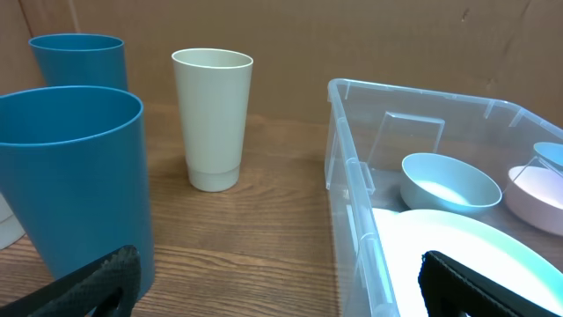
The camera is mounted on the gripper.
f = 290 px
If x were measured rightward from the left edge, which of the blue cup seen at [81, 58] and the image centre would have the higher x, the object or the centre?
The centre.
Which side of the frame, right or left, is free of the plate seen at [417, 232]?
Left.
